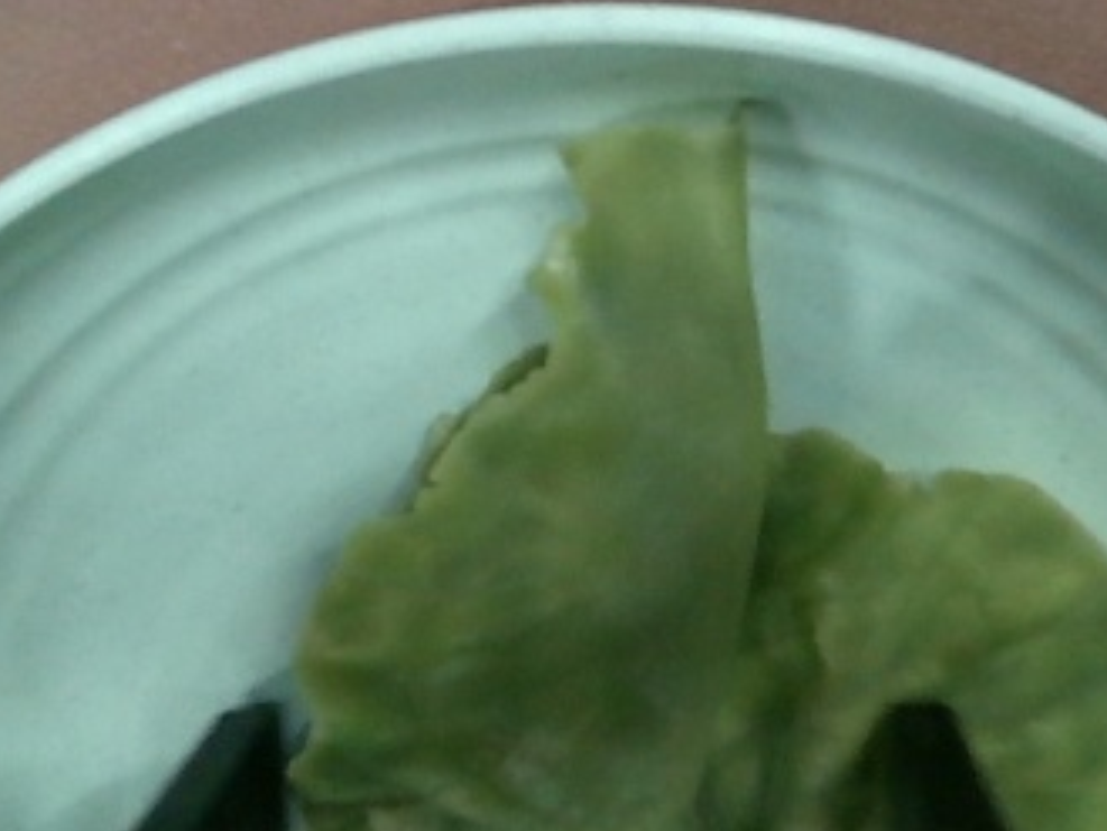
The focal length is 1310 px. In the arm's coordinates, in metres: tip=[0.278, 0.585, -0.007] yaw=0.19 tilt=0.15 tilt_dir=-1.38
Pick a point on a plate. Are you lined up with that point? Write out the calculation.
Plate: pixel (28, 526)
Spot straight below the gripper: (587, 744)
Offset right in the picture: about -0.059 m
Offset up in the picture: about 0.038 m
Picture right, in the arm's axes = (cos(yaw), sin(yaw)) = (cos(0.19), sin(0.19)) = (0.982, 0.189)
Picture up, in the arm's axes = (-sin(yaw), cos(yaw)) = (-0.189, 0.982)
Move = offset right * picture right + offset up * picture up = -0.059 * (0.982, 0.189) + 0.038 * (-0.189, 0.982) = (-0.065, 0.026) m
Goal = tip + move = (0.278, 0.585) + (-0.065, 0.026) = (0.213, 0.611) m
Length of the move = sqrt((-0.065)^2 + 0.026^2) = 0.070 m
Lined up (within 0.02 m)? 0.070 >= 0.02, so no
